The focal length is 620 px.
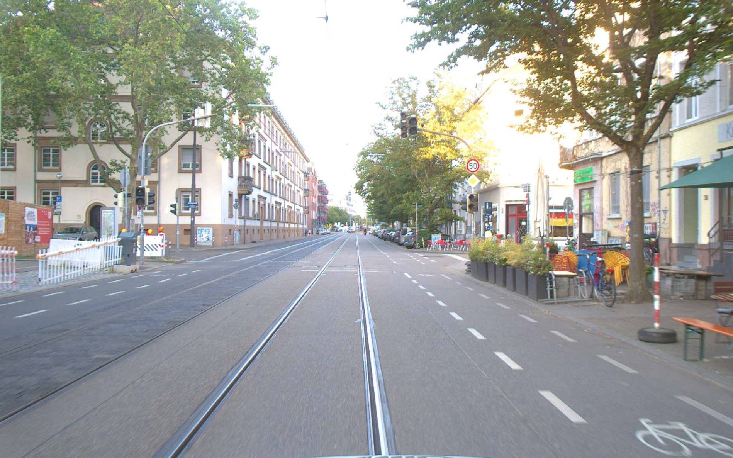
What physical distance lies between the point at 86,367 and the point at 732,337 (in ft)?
27.1

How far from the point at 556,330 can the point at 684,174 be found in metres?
2.75

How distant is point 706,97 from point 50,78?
35887mm

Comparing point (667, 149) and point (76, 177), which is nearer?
point (667, 149)

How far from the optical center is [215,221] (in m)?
48.5

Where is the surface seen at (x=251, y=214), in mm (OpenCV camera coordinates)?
(-11182, -1378, 60959)

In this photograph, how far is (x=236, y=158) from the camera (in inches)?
2087

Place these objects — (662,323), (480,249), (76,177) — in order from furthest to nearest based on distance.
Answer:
(76,177) > (480,249) > (662,323)

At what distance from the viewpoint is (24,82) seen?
1444 inches

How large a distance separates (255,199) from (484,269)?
46816mm

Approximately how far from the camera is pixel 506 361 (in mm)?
7024

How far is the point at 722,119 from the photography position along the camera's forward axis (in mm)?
18357

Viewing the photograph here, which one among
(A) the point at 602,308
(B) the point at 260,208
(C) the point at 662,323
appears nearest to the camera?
(C) the point at 662,323

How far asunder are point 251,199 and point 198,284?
4637 centimetres

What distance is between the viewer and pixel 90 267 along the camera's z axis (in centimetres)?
2184

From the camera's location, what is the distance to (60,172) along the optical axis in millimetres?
45601

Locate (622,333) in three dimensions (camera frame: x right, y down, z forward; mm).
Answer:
(3767, 1469, 9143)

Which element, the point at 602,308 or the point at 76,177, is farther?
the point at 76,177

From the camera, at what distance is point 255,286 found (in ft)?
49.4

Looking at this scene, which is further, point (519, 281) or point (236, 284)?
point (519, 281)

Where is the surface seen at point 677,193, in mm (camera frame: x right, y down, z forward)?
(10491, -1152, 20908)

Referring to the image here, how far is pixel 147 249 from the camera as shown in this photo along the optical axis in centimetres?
2714

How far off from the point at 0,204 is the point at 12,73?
39.5 ft
